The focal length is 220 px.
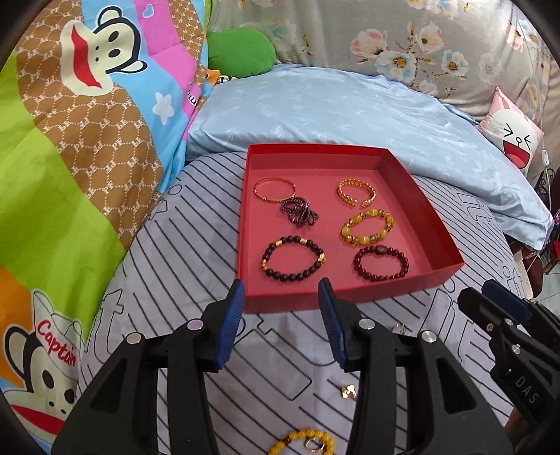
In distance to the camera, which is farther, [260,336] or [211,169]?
[211,169]

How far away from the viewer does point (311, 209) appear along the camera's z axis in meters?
0.290

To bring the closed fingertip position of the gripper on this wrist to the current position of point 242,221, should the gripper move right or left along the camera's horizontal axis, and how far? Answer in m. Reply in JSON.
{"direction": "left", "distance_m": 0.037}

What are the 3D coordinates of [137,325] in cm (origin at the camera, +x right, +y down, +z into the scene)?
(-15.1, 10.4, 17.5)

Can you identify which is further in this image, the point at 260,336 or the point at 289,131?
the point at 289,131

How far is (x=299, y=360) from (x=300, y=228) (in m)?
0.156

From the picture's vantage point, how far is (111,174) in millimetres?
214

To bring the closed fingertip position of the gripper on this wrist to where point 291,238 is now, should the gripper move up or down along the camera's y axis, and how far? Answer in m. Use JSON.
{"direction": "up", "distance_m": 0.022}

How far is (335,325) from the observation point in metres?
0.080

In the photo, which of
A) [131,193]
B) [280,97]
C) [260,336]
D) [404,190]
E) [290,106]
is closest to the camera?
[260,336]

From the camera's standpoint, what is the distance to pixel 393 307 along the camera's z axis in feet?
0.646

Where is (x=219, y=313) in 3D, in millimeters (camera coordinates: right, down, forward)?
(-26, 37, 85)

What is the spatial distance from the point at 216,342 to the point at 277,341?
0.128 meters

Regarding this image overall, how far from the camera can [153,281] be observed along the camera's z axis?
0.691ft

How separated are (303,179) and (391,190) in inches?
5.88

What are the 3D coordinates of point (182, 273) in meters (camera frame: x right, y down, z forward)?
(-0.109, 0.052, 0.220)

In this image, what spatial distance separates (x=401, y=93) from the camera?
71.9 cm

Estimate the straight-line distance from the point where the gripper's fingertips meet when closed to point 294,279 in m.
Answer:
0.088

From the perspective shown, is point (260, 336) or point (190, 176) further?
point (190, 176)

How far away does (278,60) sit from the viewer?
840 millimetres

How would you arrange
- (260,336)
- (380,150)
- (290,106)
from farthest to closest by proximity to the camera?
(290,106) > (380,150) > (260,336)

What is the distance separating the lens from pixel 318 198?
0.303 m

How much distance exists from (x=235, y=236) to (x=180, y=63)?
0.412 meters

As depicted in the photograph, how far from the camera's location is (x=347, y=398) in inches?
5.54

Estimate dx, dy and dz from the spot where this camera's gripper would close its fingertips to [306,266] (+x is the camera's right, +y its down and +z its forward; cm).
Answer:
(2.9, 0.8, 9.9)

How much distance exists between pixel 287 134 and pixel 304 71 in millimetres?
696

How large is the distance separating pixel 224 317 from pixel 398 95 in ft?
3.391
